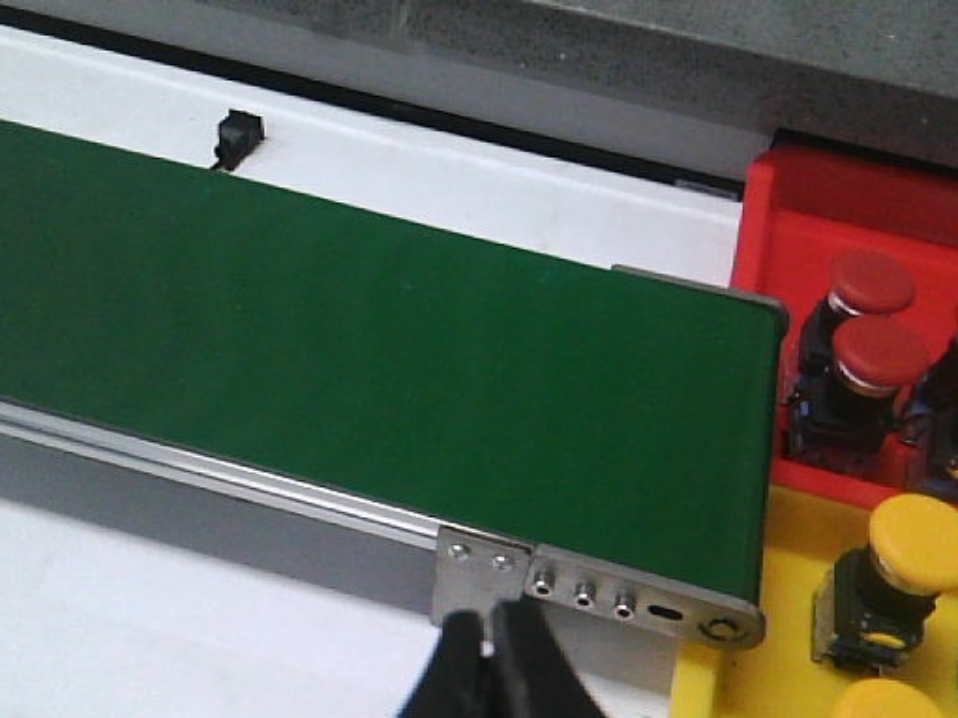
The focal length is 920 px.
Query: Check whether the red button near (870, 280) measures more than 0.016 m from side to side.
Result: Yep.
Query: Which is closer to where the photo was taken from, the red button near (870, 280) or the red tray near (816, 205)?
Result: The red button.
